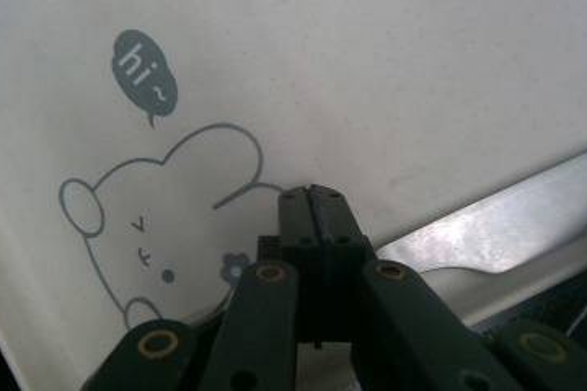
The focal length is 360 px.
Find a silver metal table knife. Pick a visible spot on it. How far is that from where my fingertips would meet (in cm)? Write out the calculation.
Where the fingertips would meet: at (303, 215), depth ~ 11.2 cm
Silver metal table knife: at (540, 214), depth ~ 10.2 cm
Forward = object depth - fingertip depth = 10.2 - 11.2 = -1.0 cm
Right of the fingertips ~ 6.8 cm
Down from the fingertips ~ -0.1 cm
Distance = sqrt(forward**2 + right**2 + down**2) = sqrt((-1.0)**2 + 6.8**2 + (-0.1)**2) = 6.9 cm
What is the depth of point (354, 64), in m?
0.110
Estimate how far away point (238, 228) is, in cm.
11.7
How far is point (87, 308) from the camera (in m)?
0.125
